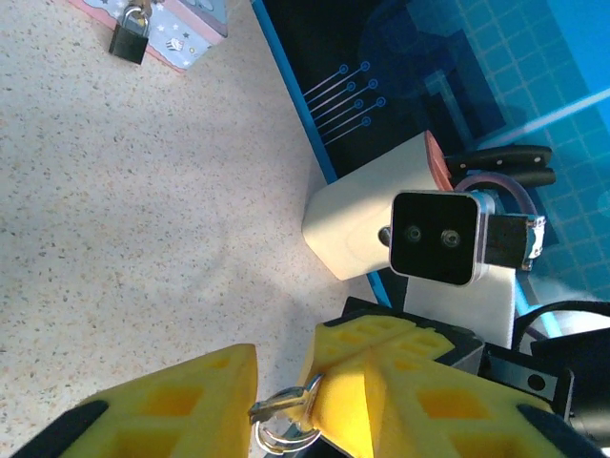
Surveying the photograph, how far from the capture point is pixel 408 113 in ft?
2.15

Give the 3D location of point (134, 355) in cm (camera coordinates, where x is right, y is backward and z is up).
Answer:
(-12.9, -27.8, -9.6)

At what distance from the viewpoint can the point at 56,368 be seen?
235 mm

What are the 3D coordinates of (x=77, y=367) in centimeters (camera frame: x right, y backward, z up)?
(-15.2, -24.5, -9.3)

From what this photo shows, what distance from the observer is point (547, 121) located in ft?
1.83

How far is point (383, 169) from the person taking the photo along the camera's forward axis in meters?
0.49

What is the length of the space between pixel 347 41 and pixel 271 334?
0.56m

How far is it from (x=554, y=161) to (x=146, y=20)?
1.918 ft

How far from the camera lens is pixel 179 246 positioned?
35.0cm

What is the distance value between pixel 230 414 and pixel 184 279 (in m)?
0.29

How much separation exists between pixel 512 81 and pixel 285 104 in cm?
36.6

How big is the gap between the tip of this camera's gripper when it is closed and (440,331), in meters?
0.08

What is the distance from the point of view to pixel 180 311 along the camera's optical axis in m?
0.33

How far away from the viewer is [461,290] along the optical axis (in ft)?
0.58

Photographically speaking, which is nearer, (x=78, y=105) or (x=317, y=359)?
(x=317, y=359)

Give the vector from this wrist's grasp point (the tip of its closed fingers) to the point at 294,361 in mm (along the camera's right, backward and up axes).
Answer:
(-13, -330, -117)

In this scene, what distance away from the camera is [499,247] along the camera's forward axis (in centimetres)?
16.1

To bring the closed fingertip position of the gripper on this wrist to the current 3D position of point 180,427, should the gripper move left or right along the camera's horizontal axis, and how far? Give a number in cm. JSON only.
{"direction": "left", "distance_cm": 2.0}

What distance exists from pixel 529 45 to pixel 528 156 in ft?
0.65

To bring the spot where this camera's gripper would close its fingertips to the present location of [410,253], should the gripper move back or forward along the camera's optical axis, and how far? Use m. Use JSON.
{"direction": "forward", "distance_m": 0.086}

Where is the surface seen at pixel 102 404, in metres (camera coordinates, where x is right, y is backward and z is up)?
(-0.034, -0.062, -0.030)

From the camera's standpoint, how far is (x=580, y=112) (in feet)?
1.76

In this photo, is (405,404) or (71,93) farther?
(71,93)

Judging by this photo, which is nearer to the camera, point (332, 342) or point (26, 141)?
point (332, 342)

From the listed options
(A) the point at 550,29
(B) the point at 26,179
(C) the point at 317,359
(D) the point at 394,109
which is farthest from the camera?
(D) the point at 394,109

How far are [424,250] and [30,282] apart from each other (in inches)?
9.71

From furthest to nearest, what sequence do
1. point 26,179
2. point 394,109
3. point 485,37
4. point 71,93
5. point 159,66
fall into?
point 394,109 → point 485,37 → point 159,66 → point 71,93 → point 26,179
